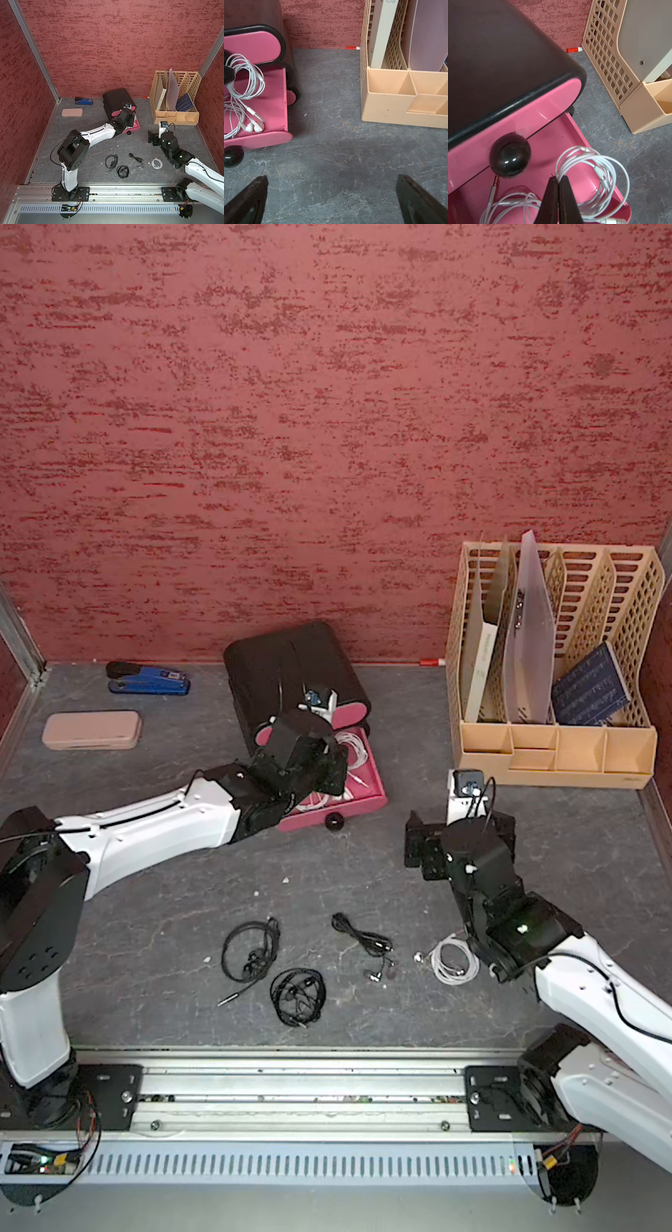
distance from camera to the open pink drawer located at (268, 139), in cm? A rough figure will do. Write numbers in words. Twenty-two centimetres.
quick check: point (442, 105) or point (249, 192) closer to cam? Point (249, 192).
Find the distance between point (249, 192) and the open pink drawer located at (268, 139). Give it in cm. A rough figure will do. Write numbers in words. Fifteen centimetres.
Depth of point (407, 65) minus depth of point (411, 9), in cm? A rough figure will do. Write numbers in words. Seven centimetres.
